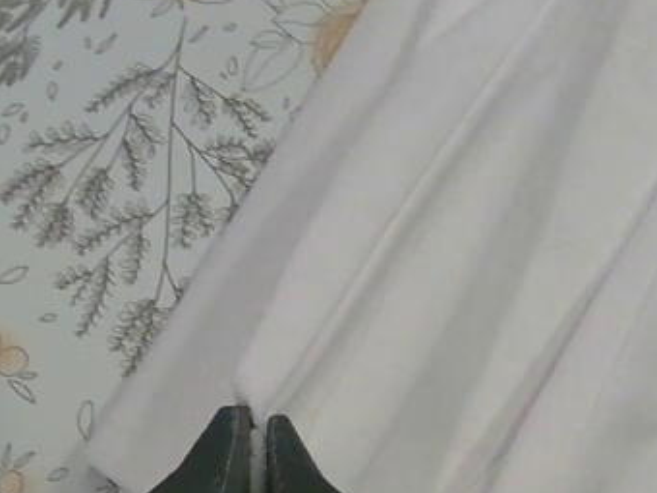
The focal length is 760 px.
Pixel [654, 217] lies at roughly 260 mm from the camera.
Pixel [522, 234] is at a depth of 250 mm.
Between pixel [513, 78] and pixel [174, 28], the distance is 113 mm.
